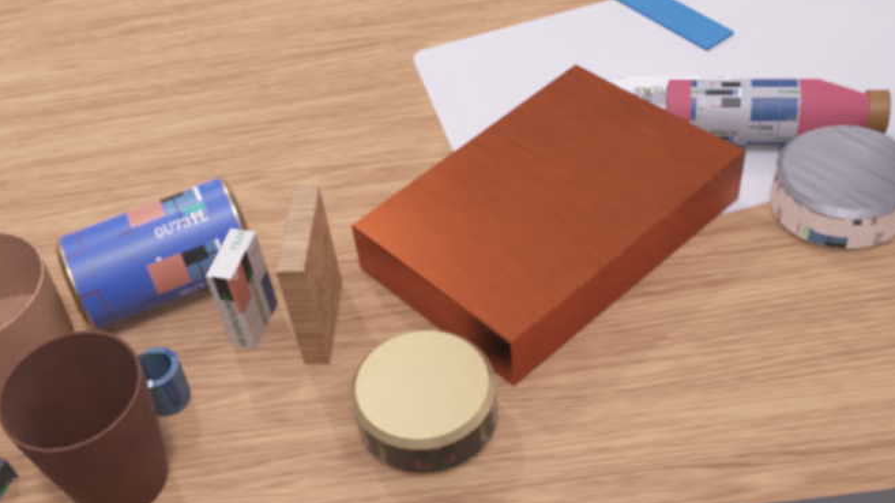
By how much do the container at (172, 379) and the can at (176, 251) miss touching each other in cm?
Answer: 5
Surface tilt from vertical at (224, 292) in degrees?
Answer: 0
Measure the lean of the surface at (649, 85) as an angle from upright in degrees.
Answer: 88
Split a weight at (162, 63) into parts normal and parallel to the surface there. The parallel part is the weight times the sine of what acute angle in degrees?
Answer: 0
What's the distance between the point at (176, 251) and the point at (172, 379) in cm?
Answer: 9
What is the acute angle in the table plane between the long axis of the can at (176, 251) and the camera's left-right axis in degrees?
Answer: 24
